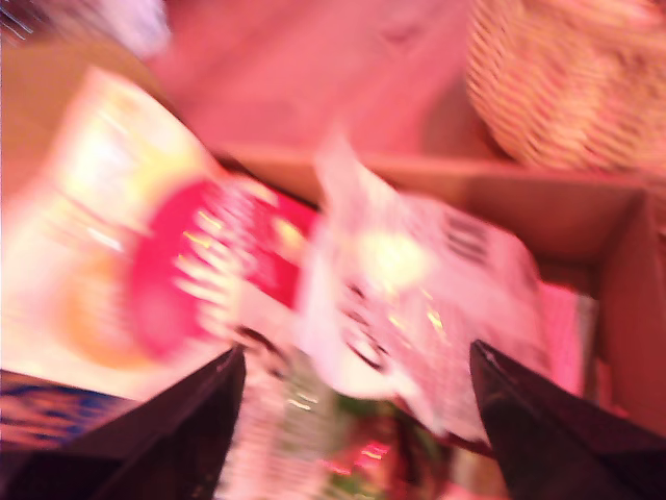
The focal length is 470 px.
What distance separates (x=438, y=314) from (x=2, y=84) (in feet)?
0.705

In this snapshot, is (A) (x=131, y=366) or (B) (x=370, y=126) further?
(B) (x=370, y=126)

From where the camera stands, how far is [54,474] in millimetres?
61

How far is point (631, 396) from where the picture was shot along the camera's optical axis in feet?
0.629

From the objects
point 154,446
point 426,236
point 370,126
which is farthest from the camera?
point 370,126

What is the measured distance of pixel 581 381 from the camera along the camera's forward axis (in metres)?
0.215

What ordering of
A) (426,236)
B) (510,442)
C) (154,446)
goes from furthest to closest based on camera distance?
(426,236)
(510,442)
(154,446)

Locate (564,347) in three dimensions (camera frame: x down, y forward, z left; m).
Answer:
(0.043, 0.224, -0.106)

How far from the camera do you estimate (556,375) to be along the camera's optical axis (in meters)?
0.217

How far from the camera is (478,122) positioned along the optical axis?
0.318 meters

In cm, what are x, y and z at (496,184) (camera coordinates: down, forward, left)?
(-3.2, 21.5, -7.1)

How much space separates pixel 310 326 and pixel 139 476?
81 millimetres

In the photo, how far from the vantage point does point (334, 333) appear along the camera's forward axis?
15.5 cm

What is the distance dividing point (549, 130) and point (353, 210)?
113 millimetres

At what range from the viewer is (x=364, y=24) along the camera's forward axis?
401mm

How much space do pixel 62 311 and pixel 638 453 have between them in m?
0.164

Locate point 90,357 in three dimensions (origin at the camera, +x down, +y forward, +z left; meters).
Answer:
(0.034, 0.158, 0.084)

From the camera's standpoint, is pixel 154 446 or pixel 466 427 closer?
pixel 154 446

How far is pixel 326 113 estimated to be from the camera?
1.131ft

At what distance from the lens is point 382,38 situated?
387 mm

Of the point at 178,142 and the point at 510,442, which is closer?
the point at 510,442

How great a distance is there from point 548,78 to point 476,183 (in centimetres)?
5.6

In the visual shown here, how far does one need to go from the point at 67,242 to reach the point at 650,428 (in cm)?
22.1
